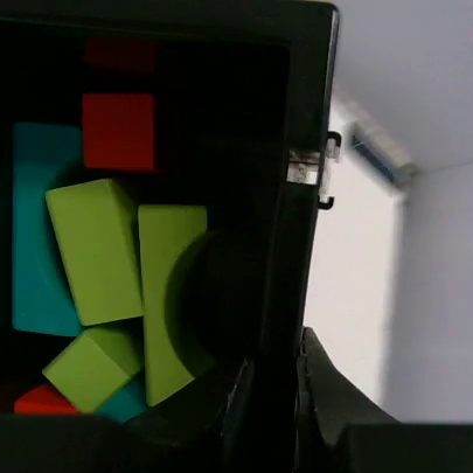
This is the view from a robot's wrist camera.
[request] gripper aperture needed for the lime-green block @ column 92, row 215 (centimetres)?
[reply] I'd estimate 2.4 cm.
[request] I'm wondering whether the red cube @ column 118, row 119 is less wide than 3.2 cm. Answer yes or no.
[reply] Yes
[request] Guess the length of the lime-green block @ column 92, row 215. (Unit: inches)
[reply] 1.7 in.
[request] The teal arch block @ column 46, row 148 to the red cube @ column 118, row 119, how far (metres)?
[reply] I get 0.033 m.
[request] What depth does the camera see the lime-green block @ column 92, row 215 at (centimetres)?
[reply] Approximately 14.3 cm.
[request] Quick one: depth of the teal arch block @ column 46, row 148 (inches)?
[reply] 5.8 in, roughly.
